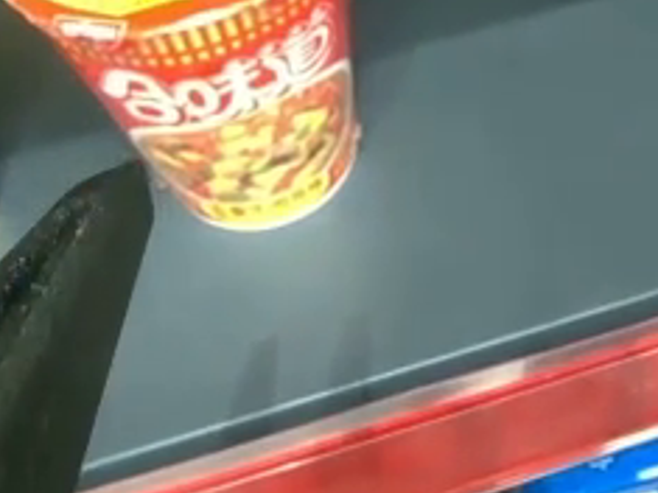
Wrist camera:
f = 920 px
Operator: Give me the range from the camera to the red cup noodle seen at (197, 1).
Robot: 213 mm
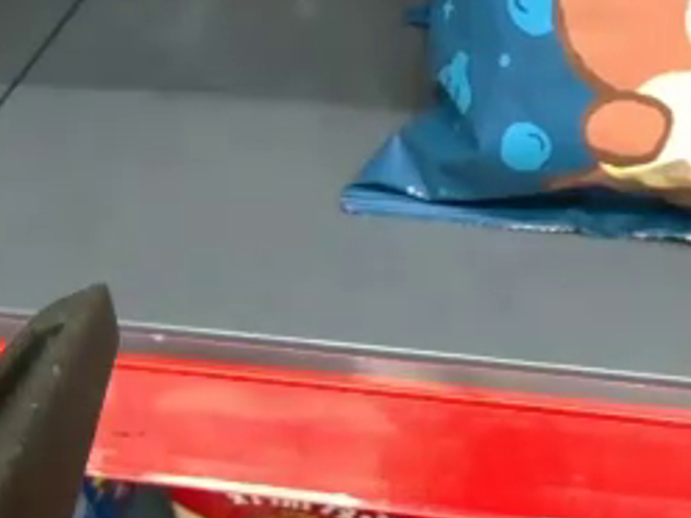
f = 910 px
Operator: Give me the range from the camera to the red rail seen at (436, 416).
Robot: 262 mm
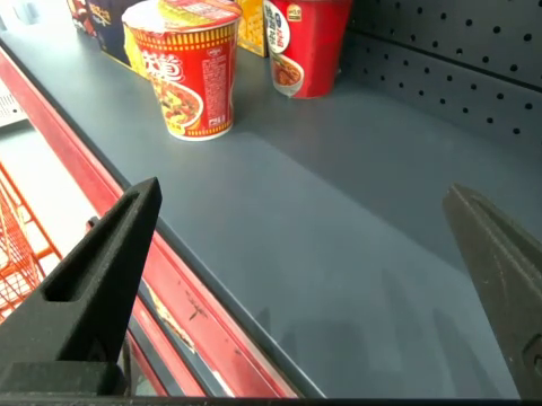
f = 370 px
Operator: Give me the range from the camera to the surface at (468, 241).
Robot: 107 mm
